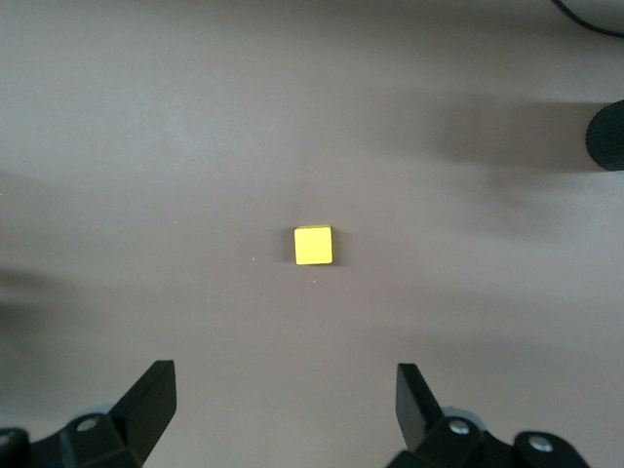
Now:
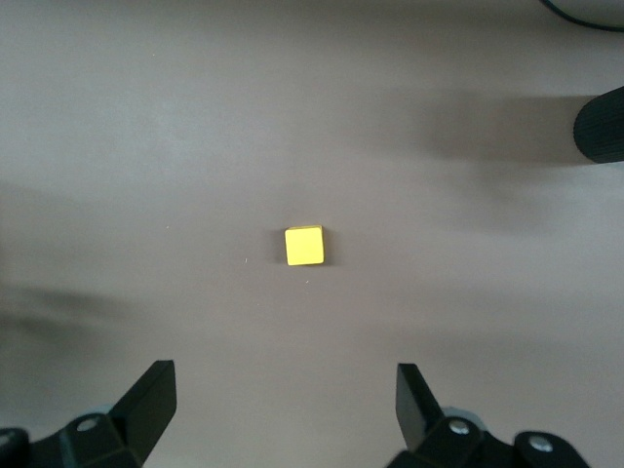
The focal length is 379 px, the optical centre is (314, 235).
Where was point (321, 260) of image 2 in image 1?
[329, 260]
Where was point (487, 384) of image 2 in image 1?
[491, 389]
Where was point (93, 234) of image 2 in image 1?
[99, 227]
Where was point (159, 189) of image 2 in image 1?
[168, 184]
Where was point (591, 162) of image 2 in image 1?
[602, 169]
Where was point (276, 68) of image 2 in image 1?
[289, 66]
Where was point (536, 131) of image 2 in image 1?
[549, 136]
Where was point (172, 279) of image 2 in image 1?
[178, 275]
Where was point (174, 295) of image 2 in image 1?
[179, 291]
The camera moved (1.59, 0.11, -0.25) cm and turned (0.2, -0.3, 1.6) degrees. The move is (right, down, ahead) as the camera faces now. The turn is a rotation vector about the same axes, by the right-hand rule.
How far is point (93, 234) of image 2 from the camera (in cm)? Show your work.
In image 1: (99, 227)
Lens distortion: small
Without the rotation = (99, 227) rotated by (-0.2, 0.3, -1.6) degrees = (102, 234)
Disparity in x = 102 - 93 = 9 px, too small to triangulate
Depth: about 58.2 cm
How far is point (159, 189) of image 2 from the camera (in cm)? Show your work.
In image 1: (168, 184)
Lens distortion: small
Without the rotation = (168, 184) rotated by (-0.2, 0.3, -1.6) degrees = (169, 190)
Disparity in x = 169 - 159 = 10 px
Pixels from centre = 169 - 314 = -145 px
Depth = (focal length * move right - pixels from centre * move ahead) / disparity = (379 * 1.59 - (-145) * (-0.25)) / 10 = (602.61 - 36.25) / 10 = 566.36 / 10 = 56.6 cm
